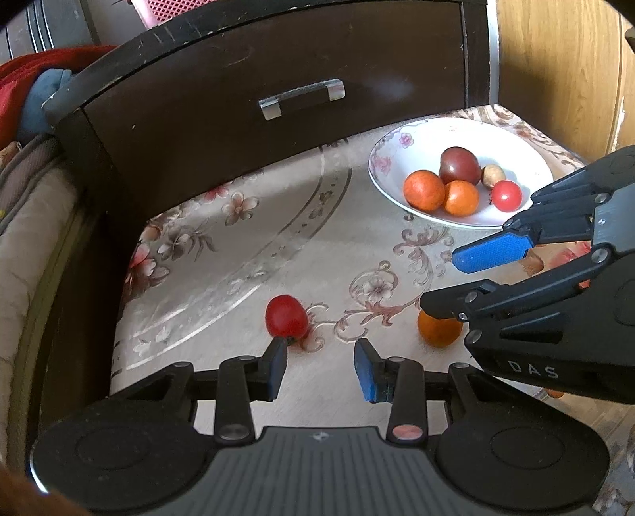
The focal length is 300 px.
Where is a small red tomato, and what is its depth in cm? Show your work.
Location: (285, 316)
Edges: (265, 316), (307, 316)
Size in pixels = 307 - 265 = 42 px
Real size ≈ 2.9 cm
Distance from the camera = focal length * real size / size in pixels = 300 * 2.9 / 42 = 20.7 cm
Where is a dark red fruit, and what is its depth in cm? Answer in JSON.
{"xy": [459, 165], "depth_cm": 22.7}
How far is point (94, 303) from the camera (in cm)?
25.3
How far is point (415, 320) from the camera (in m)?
0.20
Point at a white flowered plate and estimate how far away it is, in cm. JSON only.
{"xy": [415, 145], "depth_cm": 30.0}
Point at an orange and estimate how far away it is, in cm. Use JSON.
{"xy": [424, 192], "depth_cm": 21.5}
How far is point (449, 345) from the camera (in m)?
0.18
